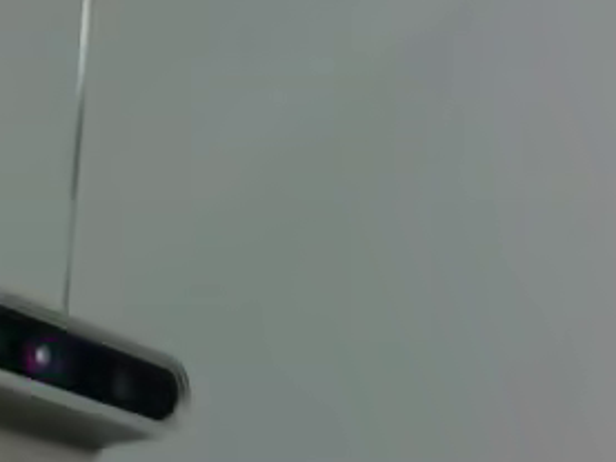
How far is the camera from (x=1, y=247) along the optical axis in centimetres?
73.7

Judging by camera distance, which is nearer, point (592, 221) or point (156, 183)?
point (156, 183)

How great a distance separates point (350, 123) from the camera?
855 mm

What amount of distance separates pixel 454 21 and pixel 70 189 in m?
0.299

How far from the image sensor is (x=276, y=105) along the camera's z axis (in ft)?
2.748

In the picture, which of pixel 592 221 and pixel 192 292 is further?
pixel 592 221

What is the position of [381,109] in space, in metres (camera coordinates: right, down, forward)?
(0.046, -0.077, 0.867)

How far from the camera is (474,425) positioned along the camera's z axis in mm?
819

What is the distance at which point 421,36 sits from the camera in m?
0.898

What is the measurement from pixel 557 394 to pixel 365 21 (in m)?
0.268

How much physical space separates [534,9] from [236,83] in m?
0.235

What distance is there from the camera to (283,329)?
0.789 m

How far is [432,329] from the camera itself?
0.830 m

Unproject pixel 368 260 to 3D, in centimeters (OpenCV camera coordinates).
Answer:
(3.7, 1.8, 82.7)

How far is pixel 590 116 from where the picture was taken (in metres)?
0.935

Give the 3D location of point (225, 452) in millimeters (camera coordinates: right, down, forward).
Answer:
(-46, 124, 749)

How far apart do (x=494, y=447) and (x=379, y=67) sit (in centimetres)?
25.3

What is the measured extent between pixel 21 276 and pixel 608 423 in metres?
0.381

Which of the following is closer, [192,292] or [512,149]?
[192,292]

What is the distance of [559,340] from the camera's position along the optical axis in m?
0.865

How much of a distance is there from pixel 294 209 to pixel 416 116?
11.5cm
